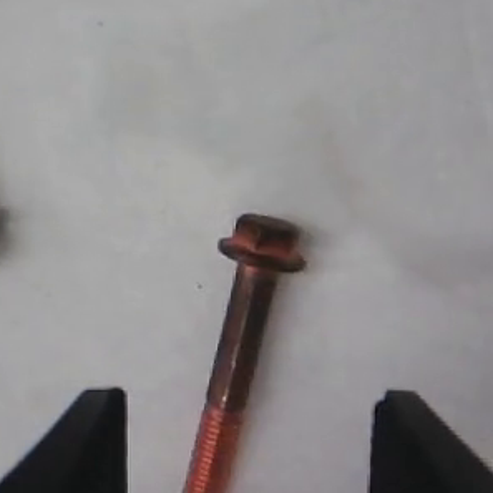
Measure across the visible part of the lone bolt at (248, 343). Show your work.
Real size ≈ 6.6 cm
Endpoints: (227, 492), (267, 216)
Size in the image = √((267 - 227)² + (492 - 216)²) = 279 px
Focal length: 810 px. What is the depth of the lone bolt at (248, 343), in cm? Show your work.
Depth = focal length · real size / size in the image = 810 · 6.6 / 279 = 19.2 cm
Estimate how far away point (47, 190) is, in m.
0.187
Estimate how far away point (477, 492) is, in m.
0.087
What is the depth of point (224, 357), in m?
0.182
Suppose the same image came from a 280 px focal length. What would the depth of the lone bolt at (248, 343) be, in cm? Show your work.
Depth = focal length · real size / size in the image = 280 · 6.6 / 279 = 6.6 cm
